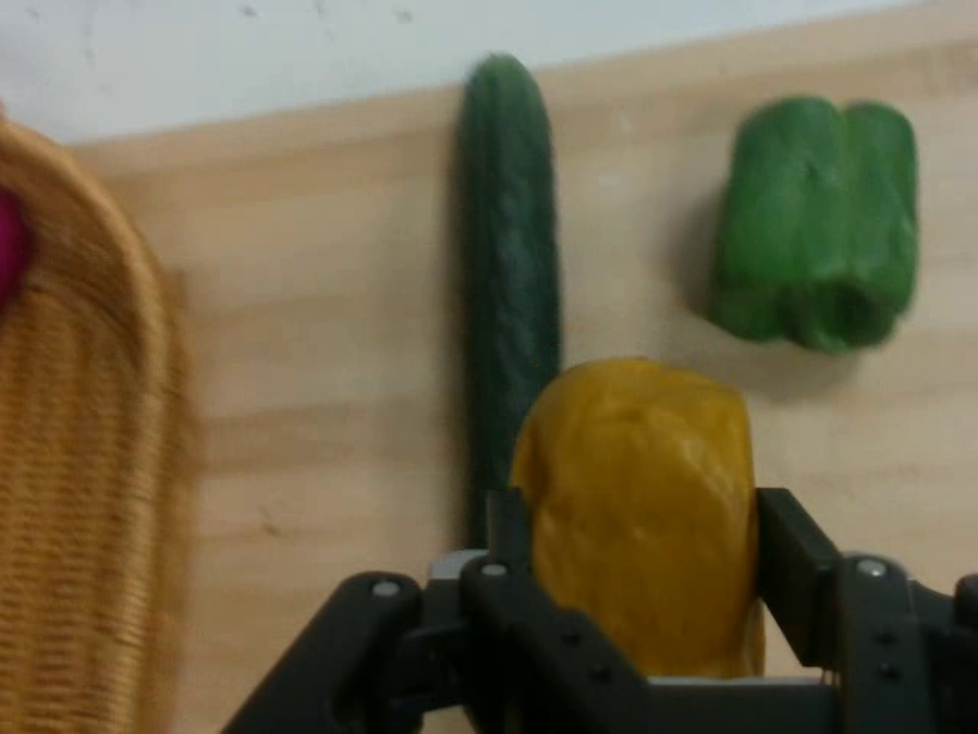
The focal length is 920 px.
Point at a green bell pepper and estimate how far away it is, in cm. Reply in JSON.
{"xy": [816, 245], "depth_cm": 29.1}
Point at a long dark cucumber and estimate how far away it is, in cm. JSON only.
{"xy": [508, 222], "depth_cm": 33.6}
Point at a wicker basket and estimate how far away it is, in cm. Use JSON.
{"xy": [93, 366], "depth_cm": 38.5}
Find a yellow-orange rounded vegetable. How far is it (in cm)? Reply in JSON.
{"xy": [633, 473], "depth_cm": 16.6}
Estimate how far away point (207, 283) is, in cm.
39.5
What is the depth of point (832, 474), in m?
0.333
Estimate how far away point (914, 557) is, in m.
0.321
